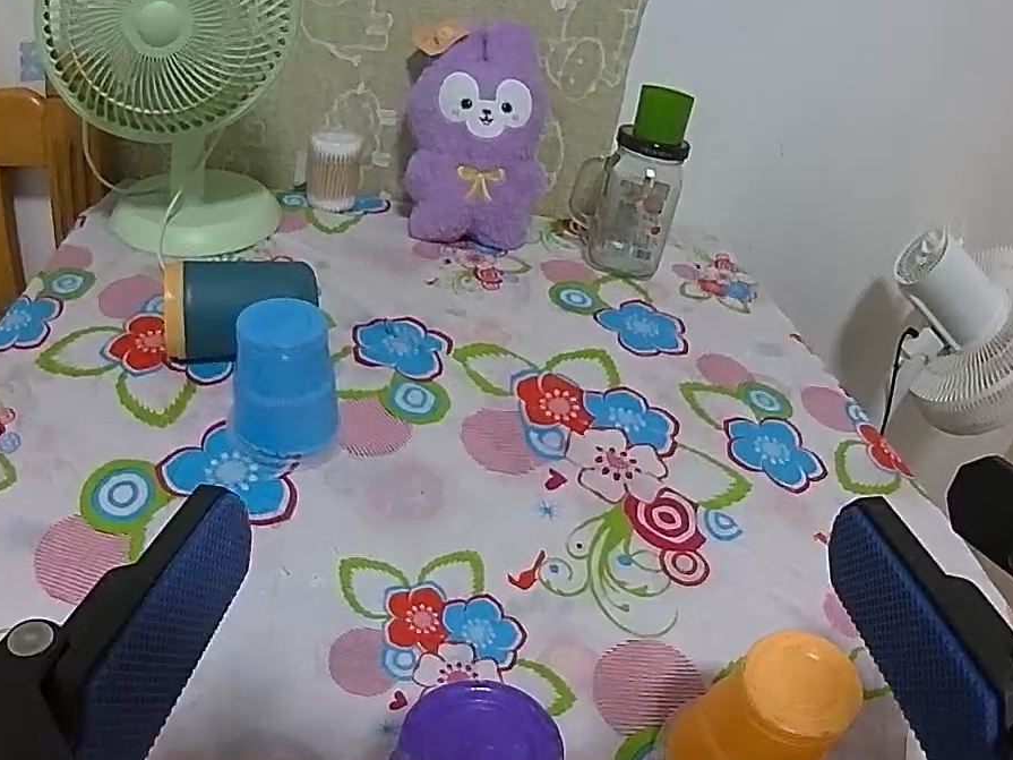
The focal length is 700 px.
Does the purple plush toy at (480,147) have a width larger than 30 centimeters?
no
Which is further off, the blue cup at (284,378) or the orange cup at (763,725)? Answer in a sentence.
It would be the blue cup.
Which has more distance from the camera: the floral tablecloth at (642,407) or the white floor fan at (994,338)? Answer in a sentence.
It's the white floor fan.
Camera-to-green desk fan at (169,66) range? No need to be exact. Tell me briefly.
45 centimeters, roughly.
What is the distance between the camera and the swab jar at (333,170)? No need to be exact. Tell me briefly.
69 centimeters from the camera.
